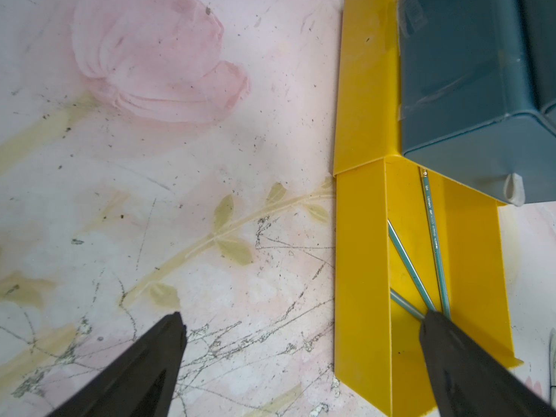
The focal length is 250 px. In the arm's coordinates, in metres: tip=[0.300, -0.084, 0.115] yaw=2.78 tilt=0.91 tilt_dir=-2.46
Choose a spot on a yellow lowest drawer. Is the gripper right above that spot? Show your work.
Yellow lowest drawer: at (380, 357)
Where the gripper would land: (226, 300)
Offset right in the picture ≈ 0.092 m
Offset up in the picture ≈ -0.035 m
Picture right, in the arm's axes = (cos(yaw), sin(yaw)) = (cos(2.78), sin(2.78)) = (-0.935, 0.354)
Picture up, in the arm's axes = (-sin(yaw), cos(yaw)) = (-0.354, -0.935)
Move = offset right × picture right + offset up × picture up = 0.092 × (-0.935, 0.354) + (-0.035) × (-0.354, -0.935) = (-0.074, 0.065) m
Target = tip + move = (0.300, -0.084) + (-0.074, 0.065) = (0.226, -0.019) m
Length of the move = √((-0.074)² + 0.065²) = 0.098 m
Lined up (within 0.02 m)? 0.098 ≥ 0.02, so no
